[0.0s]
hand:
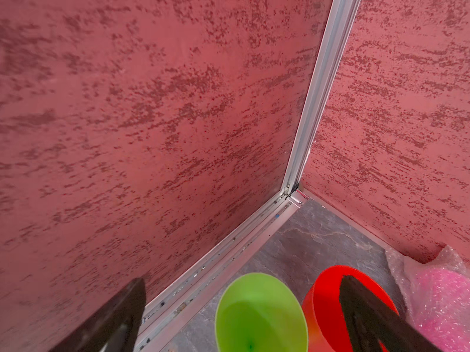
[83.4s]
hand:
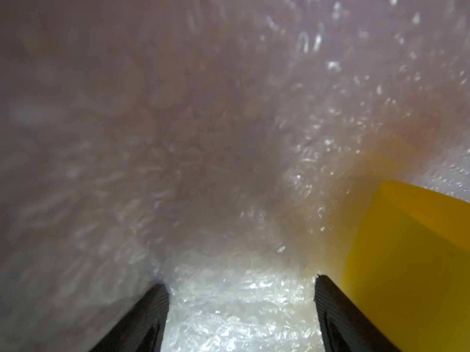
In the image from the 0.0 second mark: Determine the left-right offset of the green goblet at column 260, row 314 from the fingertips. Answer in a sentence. The side-to-side move that centers the gripper on the green goblet at column 260, row 314 is 2.2cm right.
